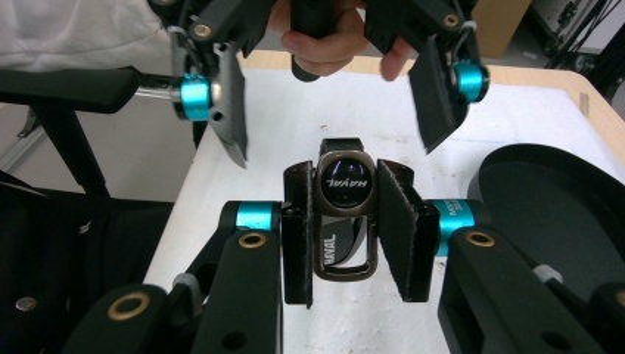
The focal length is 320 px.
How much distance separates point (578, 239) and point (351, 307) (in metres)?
0.238

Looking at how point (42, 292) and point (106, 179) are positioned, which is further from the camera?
point (106, 179)

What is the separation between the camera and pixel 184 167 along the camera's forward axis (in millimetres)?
1225

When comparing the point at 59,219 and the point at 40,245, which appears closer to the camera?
the point at 40,245

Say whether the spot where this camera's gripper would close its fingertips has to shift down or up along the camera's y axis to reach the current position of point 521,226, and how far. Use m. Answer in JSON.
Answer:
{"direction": "down", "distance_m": 0.043}

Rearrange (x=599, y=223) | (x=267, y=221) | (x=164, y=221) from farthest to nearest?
(x=164, y=221) > (x=599, y=223) > (x=267, y=221)

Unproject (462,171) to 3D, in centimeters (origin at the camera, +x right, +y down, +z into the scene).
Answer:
(17.1, -0.5, 36.6)

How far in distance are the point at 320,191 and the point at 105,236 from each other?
501 millimetres

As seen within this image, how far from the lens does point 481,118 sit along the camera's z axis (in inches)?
16.91

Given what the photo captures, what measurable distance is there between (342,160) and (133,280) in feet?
1.535

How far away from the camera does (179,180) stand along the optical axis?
118.2 cm

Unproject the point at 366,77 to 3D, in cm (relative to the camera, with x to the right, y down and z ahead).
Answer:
(8.2, -15.0, 48.5)

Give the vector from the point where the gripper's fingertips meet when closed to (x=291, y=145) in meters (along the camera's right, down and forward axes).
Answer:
(-0.034, -0.044, 0.270)

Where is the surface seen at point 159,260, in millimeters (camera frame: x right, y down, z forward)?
(-134, 74, 281)

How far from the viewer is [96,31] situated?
0.311 meters

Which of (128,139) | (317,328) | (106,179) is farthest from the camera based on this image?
(128,139)

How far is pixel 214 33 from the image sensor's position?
0.118 metres

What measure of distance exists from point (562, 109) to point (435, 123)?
0.454m

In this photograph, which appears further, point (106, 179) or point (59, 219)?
point (106, 179)

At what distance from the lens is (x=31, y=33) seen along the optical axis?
12.18 inches

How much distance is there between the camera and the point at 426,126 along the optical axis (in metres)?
0.129

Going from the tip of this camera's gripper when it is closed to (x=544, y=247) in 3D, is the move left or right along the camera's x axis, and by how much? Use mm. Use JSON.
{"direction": "right", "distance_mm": 213}

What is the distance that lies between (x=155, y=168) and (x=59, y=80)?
2.644 feet

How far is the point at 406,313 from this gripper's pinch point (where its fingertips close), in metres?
0.194

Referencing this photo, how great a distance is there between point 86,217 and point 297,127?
374 millimetres

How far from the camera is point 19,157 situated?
1198mm

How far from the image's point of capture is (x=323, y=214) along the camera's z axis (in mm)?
91
